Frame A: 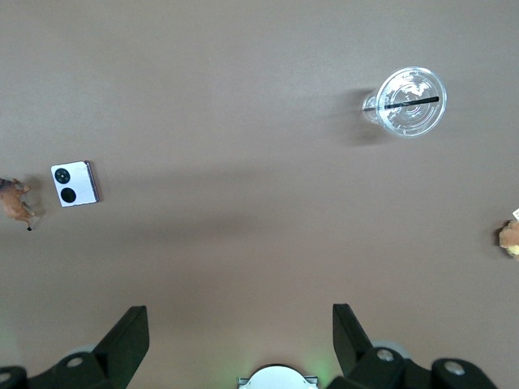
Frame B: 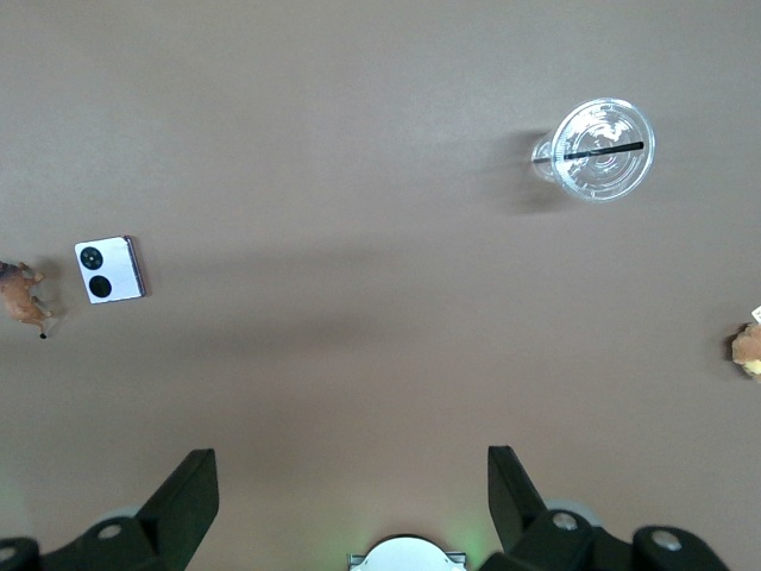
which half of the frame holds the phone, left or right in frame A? Left
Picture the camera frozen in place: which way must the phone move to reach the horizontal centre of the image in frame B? Right
